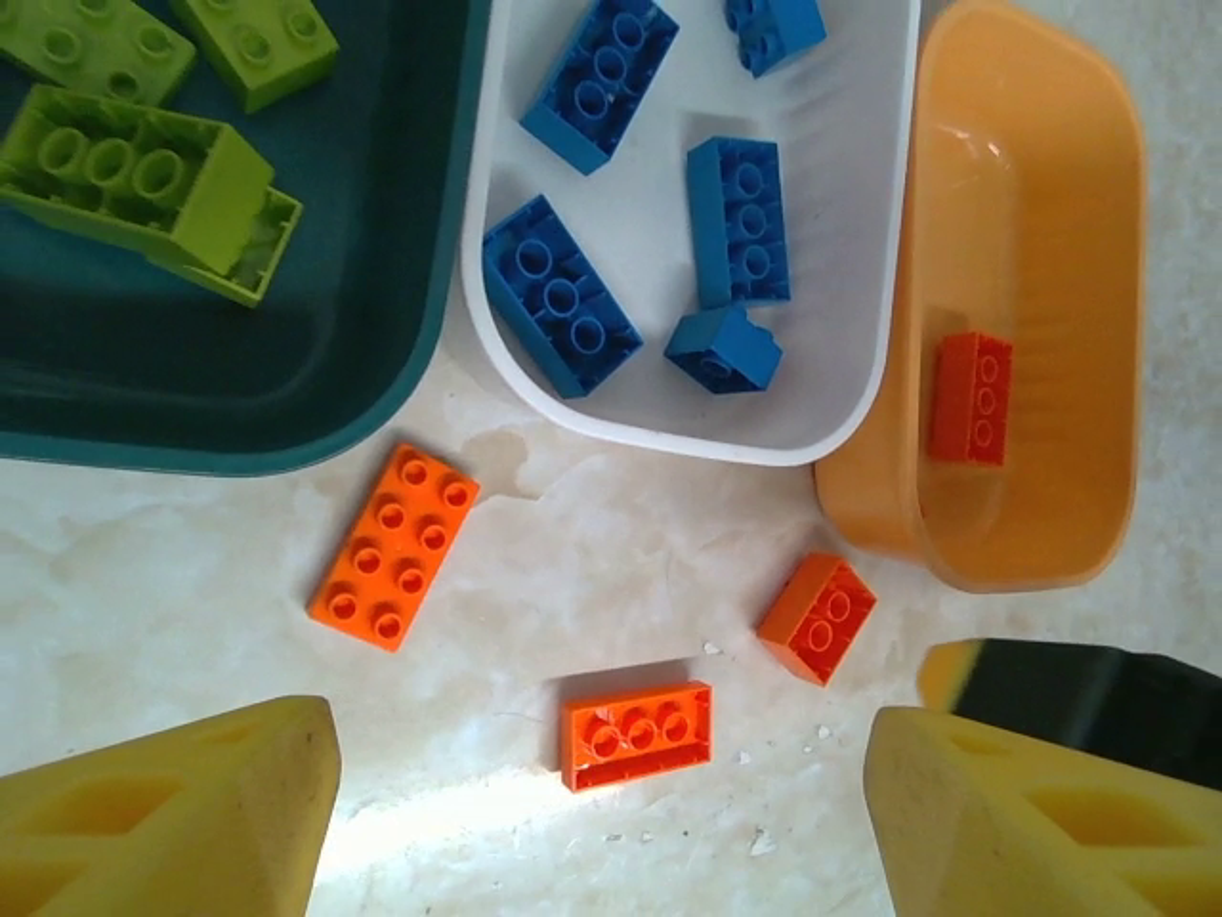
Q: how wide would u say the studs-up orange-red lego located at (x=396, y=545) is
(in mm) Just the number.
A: 31
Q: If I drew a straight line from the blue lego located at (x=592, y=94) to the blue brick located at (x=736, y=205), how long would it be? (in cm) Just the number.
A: 7.0
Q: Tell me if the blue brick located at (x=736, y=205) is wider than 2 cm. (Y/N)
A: Y
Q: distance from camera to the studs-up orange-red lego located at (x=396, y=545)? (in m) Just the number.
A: 0.249
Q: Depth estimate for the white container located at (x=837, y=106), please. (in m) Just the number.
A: 0.304
